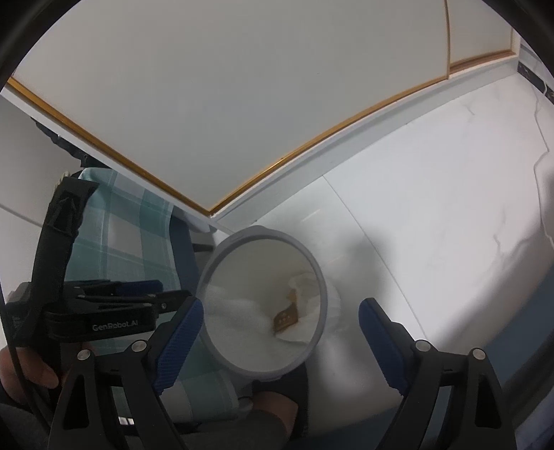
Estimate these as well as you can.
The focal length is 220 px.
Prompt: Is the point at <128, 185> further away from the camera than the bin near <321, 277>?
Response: yes

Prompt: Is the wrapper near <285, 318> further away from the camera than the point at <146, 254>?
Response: yes

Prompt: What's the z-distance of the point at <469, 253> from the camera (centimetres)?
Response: 32.8

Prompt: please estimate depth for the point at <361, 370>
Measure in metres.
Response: 0.349

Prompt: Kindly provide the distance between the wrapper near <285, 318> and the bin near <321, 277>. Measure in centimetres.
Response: 22.3

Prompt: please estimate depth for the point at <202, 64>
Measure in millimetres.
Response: 240

